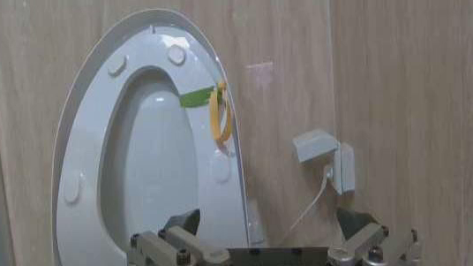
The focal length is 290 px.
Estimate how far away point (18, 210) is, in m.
0.90
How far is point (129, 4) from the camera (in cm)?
88.5
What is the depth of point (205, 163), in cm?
56.6
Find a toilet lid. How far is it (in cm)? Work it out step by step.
Pixel: (138, 160)
Edge pixels: (53, 165), (238, 143)
Size in pixels = √((238 - 53)² + (165 - 143)²) = 186 px
Physical size ≈ 37.3 cm
Depth = focal length × physical size / size in pixels = 290 × 37.3 / 186 = 58.2 cm
